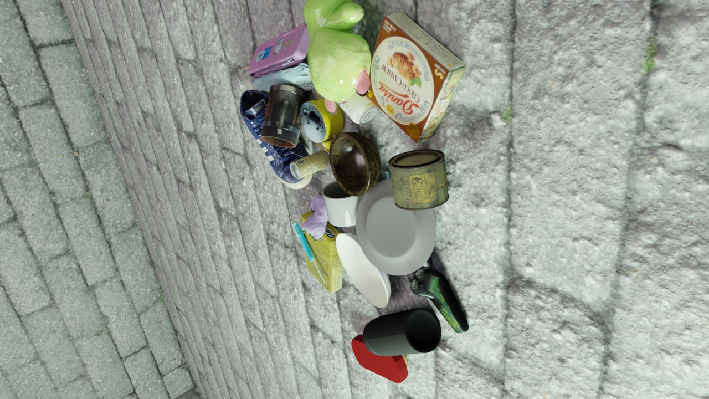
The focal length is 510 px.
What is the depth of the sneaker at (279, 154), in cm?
109.6
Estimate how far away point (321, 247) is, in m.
1.20
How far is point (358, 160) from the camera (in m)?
0.92
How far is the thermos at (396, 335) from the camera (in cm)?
106.2
